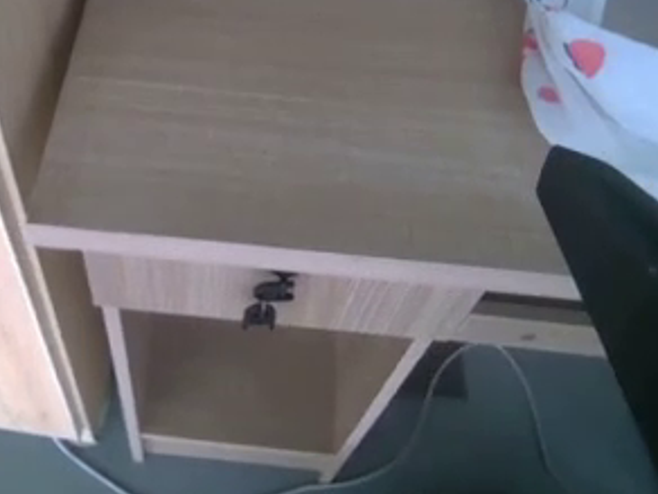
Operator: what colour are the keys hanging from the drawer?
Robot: they're black.
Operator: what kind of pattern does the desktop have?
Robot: a wood grain
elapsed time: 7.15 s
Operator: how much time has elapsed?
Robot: 7.15 seconds have elapsed.
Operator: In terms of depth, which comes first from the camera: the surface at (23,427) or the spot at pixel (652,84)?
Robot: The spot at pixel (652,84)
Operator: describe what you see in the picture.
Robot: a light wooden desk with a drawer and an open compartment below it stands on a blue-green floor, with a white cable on the floor and a white cloth with red shapes at the top right.
